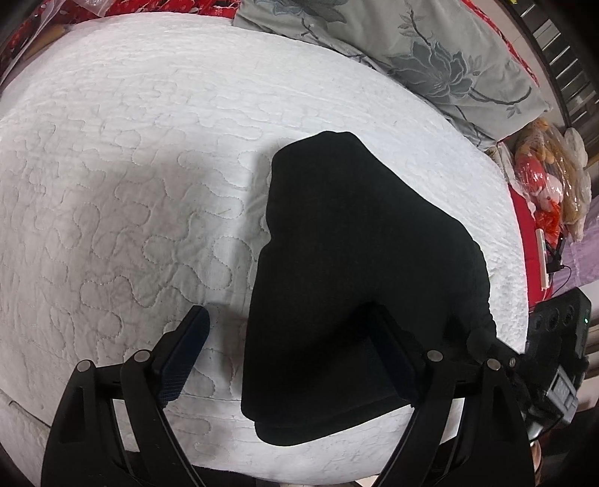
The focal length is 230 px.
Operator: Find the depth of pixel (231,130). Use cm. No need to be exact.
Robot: 15
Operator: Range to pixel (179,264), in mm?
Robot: 114
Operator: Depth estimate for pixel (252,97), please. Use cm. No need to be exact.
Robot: 17
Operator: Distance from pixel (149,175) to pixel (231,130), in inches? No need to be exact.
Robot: 3
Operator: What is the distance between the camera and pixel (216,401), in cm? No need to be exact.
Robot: 10
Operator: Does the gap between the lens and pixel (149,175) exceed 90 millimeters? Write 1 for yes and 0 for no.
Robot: 1
